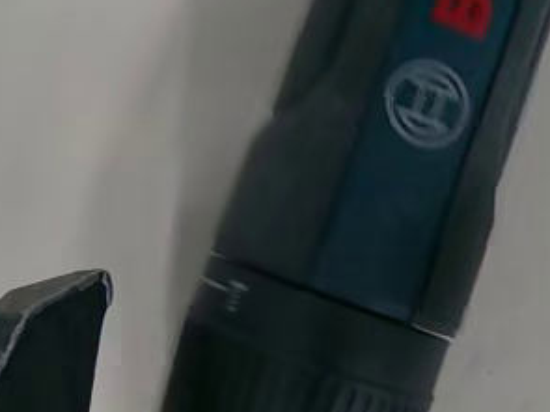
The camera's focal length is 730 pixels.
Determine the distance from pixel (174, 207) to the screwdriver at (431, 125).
About 4.7 cm
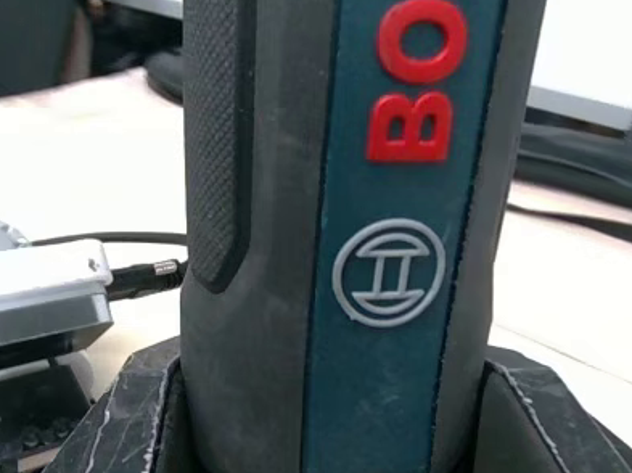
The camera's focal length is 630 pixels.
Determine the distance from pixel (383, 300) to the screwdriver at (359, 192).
About 1.1 cm
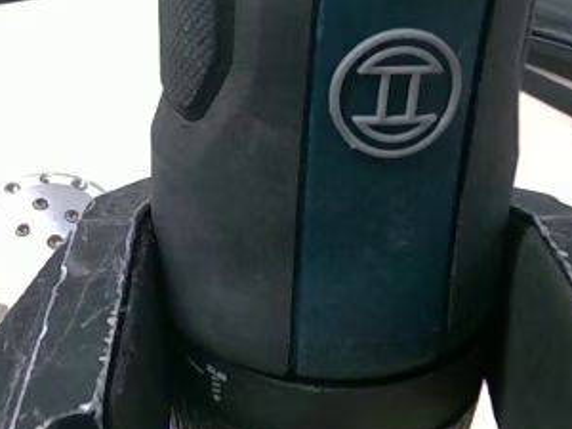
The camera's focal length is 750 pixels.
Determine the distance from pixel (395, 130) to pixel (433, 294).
About 1.8 cm
